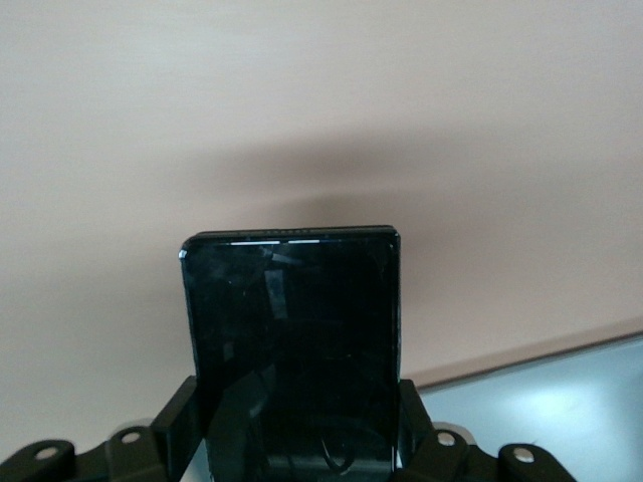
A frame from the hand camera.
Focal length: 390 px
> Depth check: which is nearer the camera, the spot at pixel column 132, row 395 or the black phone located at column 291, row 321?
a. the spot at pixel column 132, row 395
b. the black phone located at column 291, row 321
b. the black phone located at column 291, row 321
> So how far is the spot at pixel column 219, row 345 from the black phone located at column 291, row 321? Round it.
3 cm
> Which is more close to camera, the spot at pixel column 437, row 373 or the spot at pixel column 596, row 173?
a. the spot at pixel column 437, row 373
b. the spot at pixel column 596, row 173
b. the spot at pixel column 596, row 173
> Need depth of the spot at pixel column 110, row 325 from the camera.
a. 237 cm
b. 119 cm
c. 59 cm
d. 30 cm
d. 30 cm
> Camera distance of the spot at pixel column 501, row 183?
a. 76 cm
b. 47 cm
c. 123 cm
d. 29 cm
d. 29 cm
